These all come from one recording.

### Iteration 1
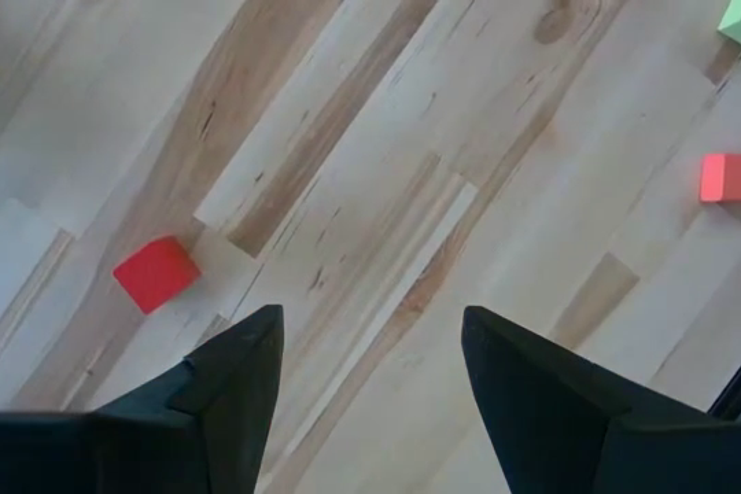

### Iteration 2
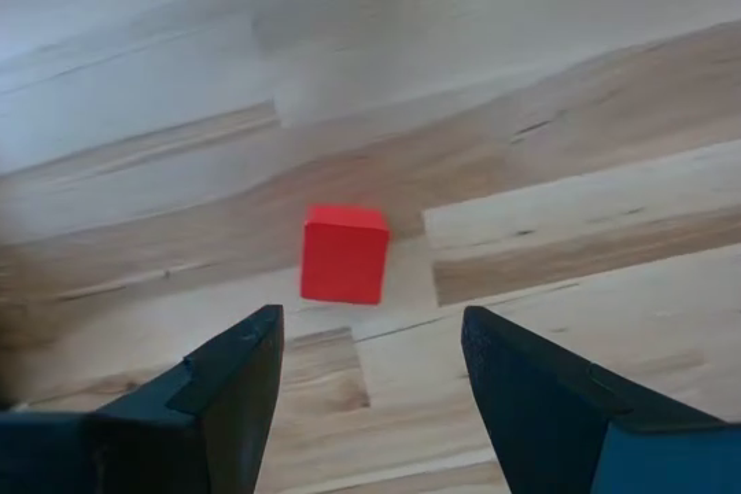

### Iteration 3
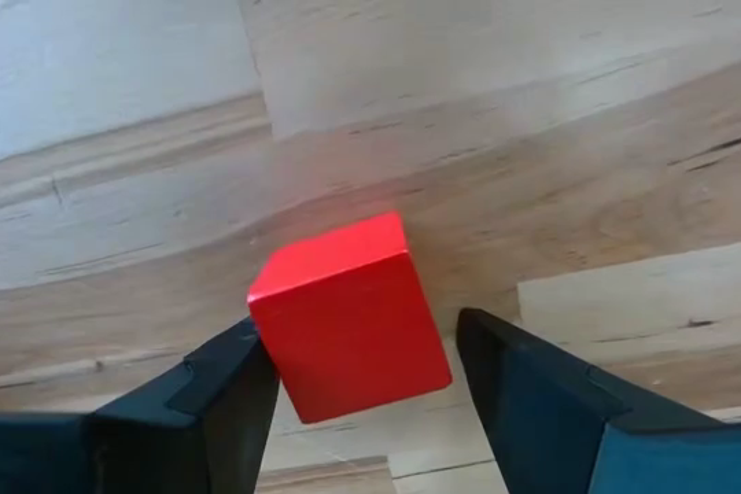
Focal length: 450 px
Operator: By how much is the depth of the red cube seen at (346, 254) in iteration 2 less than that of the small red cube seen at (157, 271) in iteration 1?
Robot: 71 mm
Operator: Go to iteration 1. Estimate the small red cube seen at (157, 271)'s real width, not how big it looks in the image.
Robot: Roughly 39 mm
